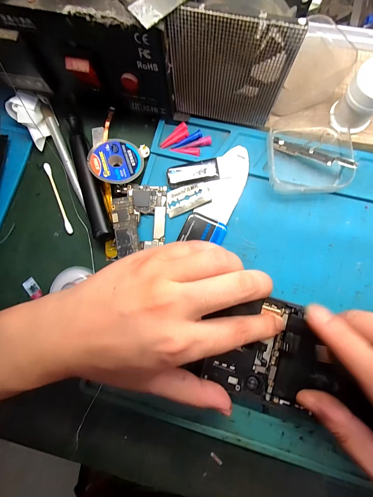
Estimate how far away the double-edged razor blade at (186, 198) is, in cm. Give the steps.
Opposite edges: (166, 206), (210, 188)
Real span: about 4.1 cm
Apparent span = sqrt((210 - 166)^2 + (206 - 188)^2) = 48 px
Focal length: about 240 px
Distance from the camera = focal length * real span / apparent span = 240 * 4.1 / 48 = 20.5 cm
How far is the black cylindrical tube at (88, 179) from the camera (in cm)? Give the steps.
Opposite edges: (71, 114), (105, 241)
Real span: about 11.5 cm
Apparent span = sqrt((105 - 71)^2 + (241 - 114)^2) = 131 px
Distance from the camera = focal length * real span / apparent span = 240 * 11.5 / 131 = 21.1 cm
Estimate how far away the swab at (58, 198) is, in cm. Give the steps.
Opposite edges: (45, 162), (71, 235)
Real span: about 6.9 cm
Apparent span = sqrt((71 - 45)^2 + (235 - 162)^2) = 77 px
Distance from the camera = focal length * real span / apparent span = 240 * 6.9 / 77 = 21.5 cm
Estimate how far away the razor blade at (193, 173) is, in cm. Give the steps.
Opposite edges: (166, 178), (218, 168)
Real span: about 4.5 cm
Apparent span = sqrt((218 - 166)^2 + (178 - 168)^2) = 53 px
Distance from the camera = focal length * real span / apparent span = 240 * 4.5 / 53 = 20.4 cm
